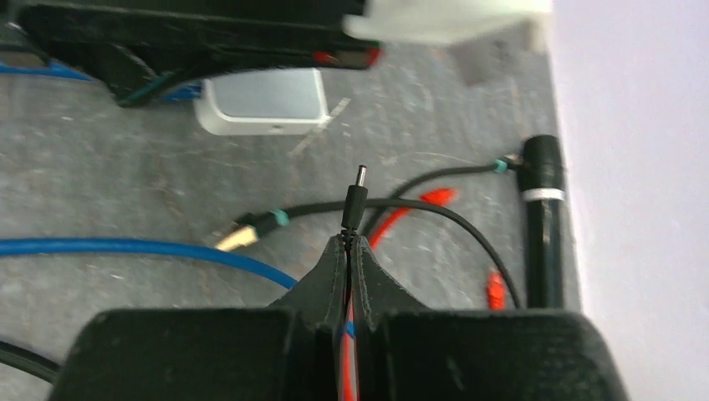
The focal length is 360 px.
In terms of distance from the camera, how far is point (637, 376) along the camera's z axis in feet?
1.334

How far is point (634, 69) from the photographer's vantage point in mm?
448

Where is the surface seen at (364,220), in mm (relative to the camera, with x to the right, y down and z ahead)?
(8, 13, 251)

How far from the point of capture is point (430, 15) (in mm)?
100

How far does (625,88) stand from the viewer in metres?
0.451

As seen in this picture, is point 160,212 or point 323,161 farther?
point 323,161

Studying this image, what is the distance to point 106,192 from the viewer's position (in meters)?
0.161

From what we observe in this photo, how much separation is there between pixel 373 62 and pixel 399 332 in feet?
0.302

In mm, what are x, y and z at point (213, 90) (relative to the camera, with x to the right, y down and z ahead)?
(-70, -56, 180)

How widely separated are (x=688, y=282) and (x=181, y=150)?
504 millimetres

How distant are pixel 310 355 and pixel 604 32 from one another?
23.81 inches

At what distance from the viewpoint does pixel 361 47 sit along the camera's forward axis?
0.100m

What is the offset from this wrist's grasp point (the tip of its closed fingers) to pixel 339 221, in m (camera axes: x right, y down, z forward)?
(-0.007, -0.004, 0.088)

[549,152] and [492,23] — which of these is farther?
[549,152]

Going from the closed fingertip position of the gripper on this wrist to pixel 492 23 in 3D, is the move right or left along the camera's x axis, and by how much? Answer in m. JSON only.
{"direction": "right", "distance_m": 0.044}

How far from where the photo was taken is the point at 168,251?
163 millimetres

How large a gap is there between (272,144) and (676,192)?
0.451 metres

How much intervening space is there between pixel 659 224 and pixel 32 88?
0.556 metres

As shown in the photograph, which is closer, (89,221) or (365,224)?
(89,221)

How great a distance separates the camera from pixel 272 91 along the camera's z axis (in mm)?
203

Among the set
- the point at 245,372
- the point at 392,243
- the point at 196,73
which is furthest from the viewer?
the point at 392,243

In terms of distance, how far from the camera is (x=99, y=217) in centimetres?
15.7

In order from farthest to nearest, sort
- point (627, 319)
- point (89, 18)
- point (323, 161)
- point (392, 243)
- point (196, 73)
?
point (627, 319), point (392, 243), point (323, 161), point (196, 73), point (89, 18)

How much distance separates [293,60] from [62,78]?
0.403 ft

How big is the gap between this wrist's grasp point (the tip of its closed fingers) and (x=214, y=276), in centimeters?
8.0

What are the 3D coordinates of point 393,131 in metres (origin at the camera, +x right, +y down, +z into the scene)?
(0.032, -0.056, 0.285)

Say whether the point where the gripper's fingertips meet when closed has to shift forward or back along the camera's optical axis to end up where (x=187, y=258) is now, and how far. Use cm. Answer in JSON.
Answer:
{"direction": "forward", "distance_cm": 2.7}
